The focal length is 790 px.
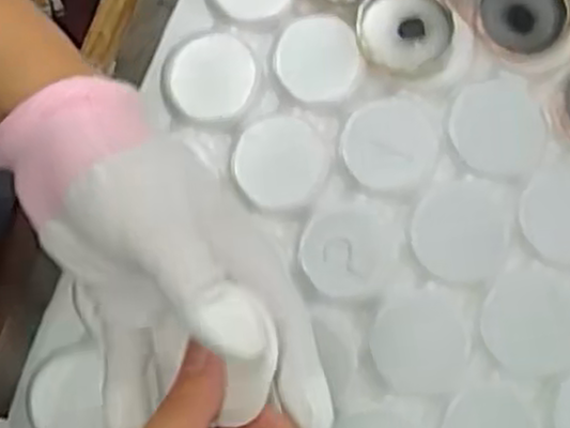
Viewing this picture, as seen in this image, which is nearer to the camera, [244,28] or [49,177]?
[49,177]

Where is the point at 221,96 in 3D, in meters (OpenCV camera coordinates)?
(-0.032, -0.059, 0.395)

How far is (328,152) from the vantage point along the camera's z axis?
395 millimetres

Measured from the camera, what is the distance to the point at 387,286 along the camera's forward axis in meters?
0.39

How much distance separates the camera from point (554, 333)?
39.2 cm

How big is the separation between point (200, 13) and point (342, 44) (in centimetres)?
7.6

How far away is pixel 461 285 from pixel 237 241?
0.14 meters

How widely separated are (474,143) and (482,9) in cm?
7.0

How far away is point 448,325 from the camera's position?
0.39 metres

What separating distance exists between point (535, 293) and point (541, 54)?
0.12 metres

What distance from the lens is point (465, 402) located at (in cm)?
38.8

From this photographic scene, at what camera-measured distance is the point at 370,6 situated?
1.298 ft

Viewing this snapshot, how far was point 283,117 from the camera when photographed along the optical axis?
1.297ft

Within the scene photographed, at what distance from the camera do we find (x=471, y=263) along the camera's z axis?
39.4 cm

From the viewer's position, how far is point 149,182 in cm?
27.7

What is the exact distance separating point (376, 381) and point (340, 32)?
174 millimetres

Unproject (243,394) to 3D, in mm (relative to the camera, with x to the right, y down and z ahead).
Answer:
(-15, 65, 289)

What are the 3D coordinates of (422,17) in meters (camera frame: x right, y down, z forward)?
(0.070, -0.100, 0.398)

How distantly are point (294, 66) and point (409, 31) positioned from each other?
6.1cm

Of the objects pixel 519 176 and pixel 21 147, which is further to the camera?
pixel 519 176

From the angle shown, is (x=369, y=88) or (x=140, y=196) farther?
(x=369, y=88)
